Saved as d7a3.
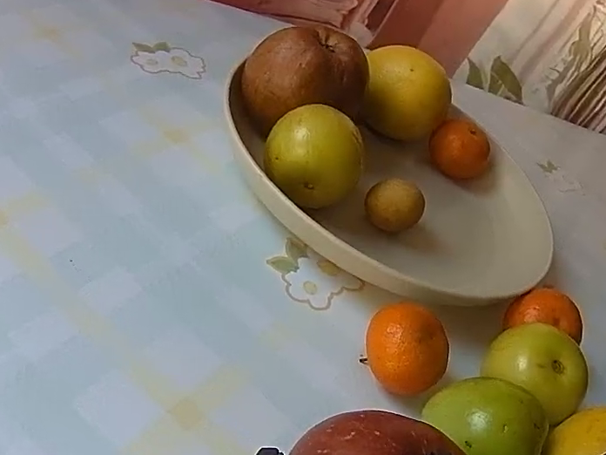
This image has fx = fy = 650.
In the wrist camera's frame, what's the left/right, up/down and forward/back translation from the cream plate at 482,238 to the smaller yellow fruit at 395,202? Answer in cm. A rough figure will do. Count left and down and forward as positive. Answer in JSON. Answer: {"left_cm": 5, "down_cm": -1, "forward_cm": -5}
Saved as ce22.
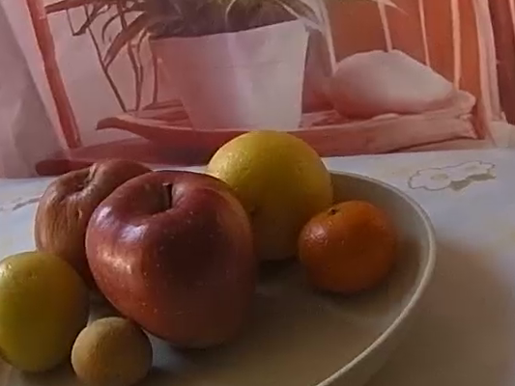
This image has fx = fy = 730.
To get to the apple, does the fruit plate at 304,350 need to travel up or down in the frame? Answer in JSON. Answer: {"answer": "up"}
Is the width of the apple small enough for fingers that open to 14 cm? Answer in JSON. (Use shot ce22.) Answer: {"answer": true}
